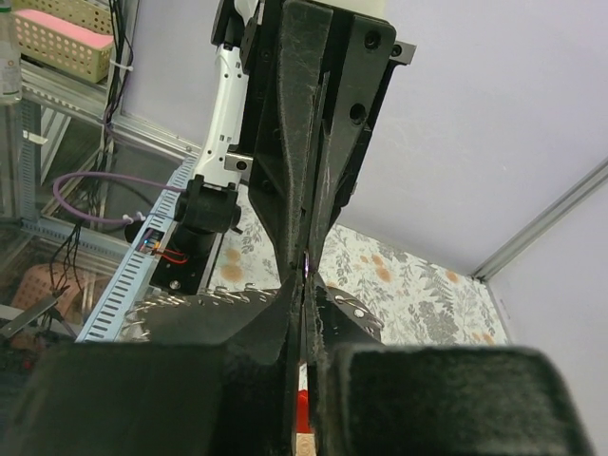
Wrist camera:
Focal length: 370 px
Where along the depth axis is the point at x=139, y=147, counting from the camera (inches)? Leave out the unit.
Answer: 30.9
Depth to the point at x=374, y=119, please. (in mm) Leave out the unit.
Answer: 190
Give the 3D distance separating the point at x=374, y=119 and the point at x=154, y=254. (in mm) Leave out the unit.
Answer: 495
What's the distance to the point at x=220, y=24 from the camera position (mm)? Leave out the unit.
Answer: 492
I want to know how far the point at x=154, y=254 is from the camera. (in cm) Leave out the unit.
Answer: 58.9
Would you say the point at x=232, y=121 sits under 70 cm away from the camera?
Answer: Yes.
